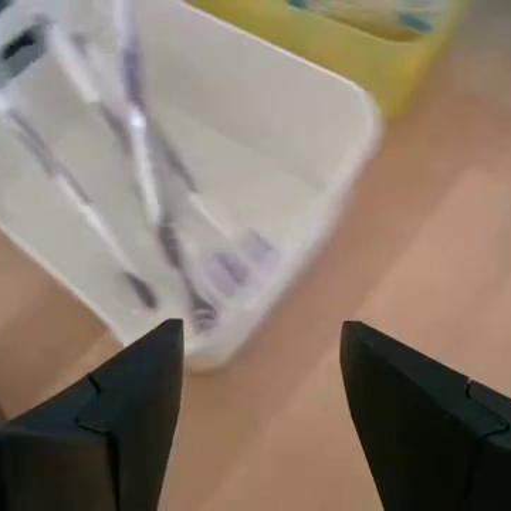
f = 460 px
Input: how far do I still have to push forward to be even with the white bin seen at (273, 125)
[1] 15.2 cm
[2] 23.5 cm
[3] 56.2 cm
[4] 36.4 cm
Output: 1
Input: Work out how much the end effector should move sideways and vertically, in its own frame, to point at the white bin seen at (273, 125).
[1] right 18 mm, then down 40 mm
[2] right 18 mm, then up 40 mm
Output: 2
